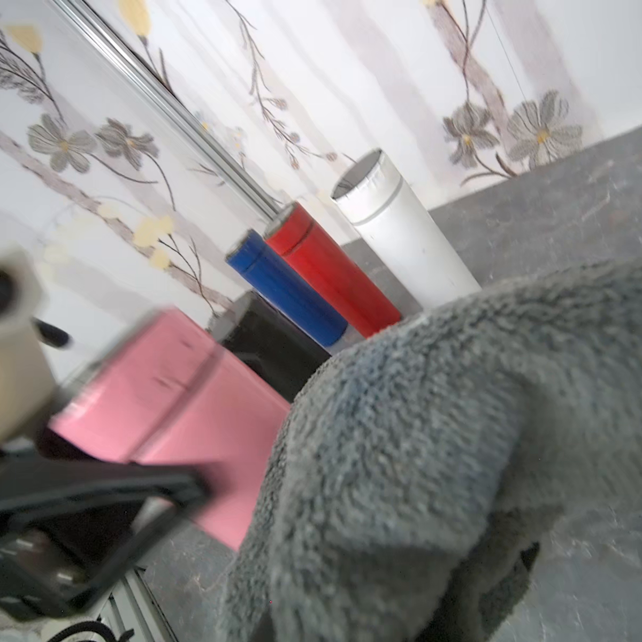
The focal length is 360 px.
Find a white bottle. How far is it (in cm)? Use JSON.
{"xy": [371, 195], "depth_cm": 31.3}
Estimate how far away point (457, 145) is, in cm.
59.7
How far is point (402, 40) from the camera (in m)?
0.524
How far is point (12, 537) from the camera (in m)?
0.135
